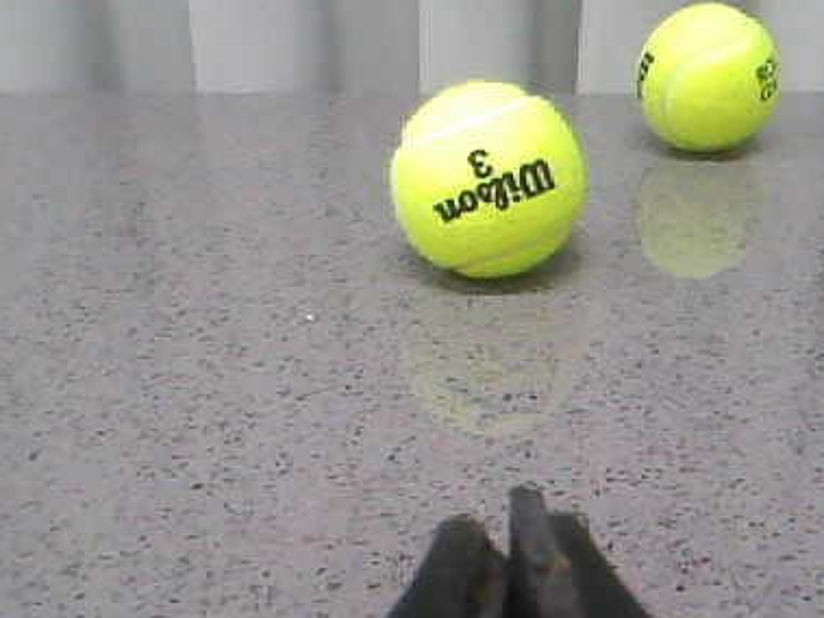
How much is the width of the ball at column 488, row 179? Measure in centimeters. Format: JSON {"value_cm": 6.7}
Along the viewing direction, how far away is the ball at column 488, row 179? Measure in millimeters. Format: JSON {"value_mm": 351}
